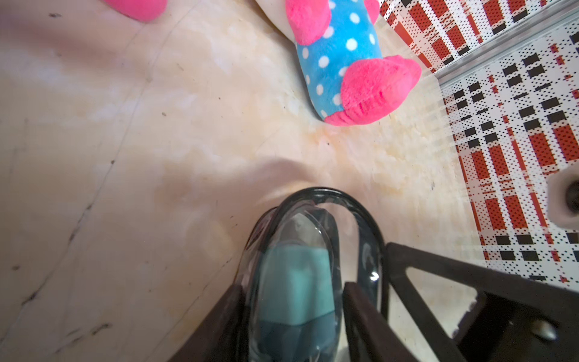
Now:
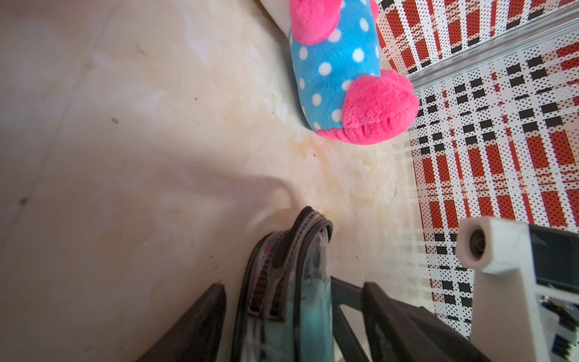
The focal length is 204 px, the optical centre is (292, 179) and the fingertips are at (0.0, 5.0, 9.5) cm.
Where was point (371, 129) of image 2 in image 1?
[368, 105]
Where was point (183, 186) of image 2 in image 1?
[210, 162]
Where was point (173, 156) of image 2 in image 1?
[203, 139]
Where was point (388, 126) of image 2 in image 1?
[382, 99]
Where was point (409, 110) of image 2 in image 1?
[400, 81]
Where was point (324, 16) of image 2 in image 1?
[313, 17]
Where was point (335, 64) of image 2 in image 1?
[332, 56]
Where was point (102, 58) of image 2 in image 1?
[157, 74]
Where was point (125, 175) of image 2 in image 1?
[170, 150]
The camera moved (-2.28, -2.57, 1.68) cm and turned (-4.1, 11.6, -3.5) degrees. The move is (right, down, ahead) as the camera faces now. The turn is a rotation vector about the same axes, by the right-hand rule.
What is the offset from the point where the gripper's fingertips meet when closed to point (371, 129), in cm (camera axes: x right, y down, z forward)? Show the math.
In image 1: (368, 105)
Lens distortion: small
With the camera's turn undone = (368, 105) rotated by (4.1, -11.6, 3.5) degrees = (330, 96)
Parallax in x = 330 - 371 = -41 px
Pixels from centre = 330 - 292 = 38 px
Depth = (focal length × move right - pixels from centre × move ahead) / parallax = (204 × (-2.28) - 38 × 1.68) / (-41) = (-465.12 - 63.84) / (-41) = -528.96 / (-41) = 12.9 cm
Right of the camera ≈ 5.0 cm
Down from the camera ≈ -2.9 cm
Offset = (right, down, depth) - fingertips = (5.0, -2.9, 12.9) - (0.0, 5.0, 9.5) = (5.0, -7.9, 3.4) cm
Is that point where the fingertips would close? no
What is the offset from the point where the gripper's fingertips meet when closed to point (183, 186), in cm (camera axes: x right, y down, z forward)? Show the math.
In image 1: (210, 162)
Lens distortion: small
With the camera's turn undone = (210, 162) rotated by (4.1, -11.6, 3.5) degrees = (158, 137)
Parallax in y = 137 - 186 = -49 px
Pixels from centre = 137 - 179 = -42 px
Depth = (focal length × move down - pixels from centre × move ahead) / parallax = (204 × (-2.57) - (-42) × 1.68) / (-49) = (-524.28 - (-70.56)) / (-49) = -453.72 / (-49) = 9.3 cm
Right of the camera = (x - centre x) × depth / focal length = (183 - 292) × 9.3 / 204 = -5.0 cm
Down from the camera = (y - centre y) × depth / focal length = (186 - 179) × 9.3 / 204 = 0.3 cm
Offset = (right, down, depth) - fingertips = (-5.0, 0.3, 9.3) - (0.0, 5.0, 9.5) = (-5.0, -4.7, -0.2) cm
Is that point where the fingertips would close? no
